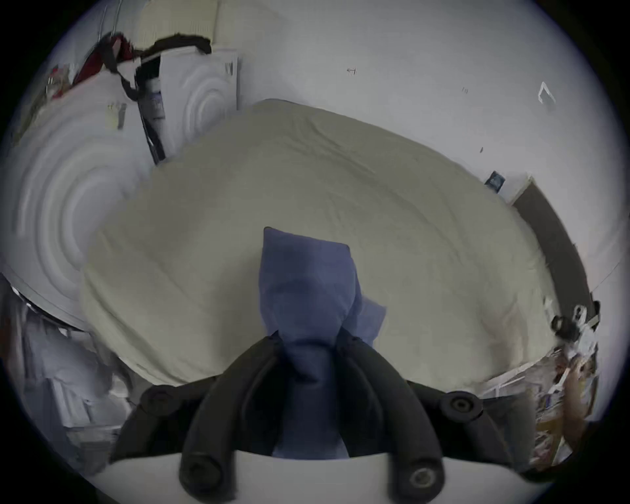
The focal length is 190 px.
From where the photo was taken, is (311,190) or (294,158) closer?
(311,190)

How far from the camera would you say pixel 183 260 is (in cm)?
26.0

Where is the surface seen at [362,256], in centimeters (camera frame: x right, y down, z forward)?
(8.8, 0.6, 33.6)

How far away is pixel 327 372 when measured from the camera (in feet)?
0.261

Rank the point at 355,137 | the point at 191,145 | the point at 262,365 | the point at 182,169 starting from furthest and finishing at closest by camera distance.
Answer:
the point at 355,137
the point at 191,145
the point at 182,169
the point at 262,365

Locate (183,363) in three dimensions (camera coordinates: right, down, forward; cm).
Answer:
(-17.7, 15.0, 18.0)

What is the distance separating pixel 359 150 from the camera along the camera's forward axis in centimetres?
58.7

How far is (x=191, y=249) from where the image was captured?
0.274 m

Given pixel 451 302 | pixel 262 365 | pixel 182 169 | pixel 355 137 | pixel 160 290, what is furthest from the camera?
pixel 355 137

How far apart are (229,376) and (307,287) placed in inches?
2.42

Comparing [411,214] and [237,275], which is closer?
[237,275]

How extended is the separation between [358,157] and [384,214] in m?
0.267

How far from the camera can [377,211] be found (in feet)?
1.344

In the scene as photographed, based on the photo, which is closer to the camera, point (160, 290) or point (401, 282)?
point (160, 290)

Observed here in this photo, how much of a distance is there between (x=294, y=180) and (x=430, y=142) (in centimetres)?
107.6

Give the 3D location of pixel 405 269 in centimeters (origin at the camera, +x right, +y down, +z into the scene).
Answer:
(17.7, 3.4, 33.9)

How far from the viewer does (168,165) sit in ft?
1.250

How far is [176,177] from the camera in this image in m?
0.359

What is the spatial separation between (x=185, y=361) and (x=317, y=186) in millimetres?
421

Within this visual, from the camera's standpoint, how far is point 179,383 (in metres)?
0.162

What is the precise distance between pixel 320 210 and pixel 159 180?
0.424 meters

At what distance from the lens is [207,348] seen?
0.658 ft

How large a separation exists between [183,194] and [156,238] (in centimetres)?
12.4
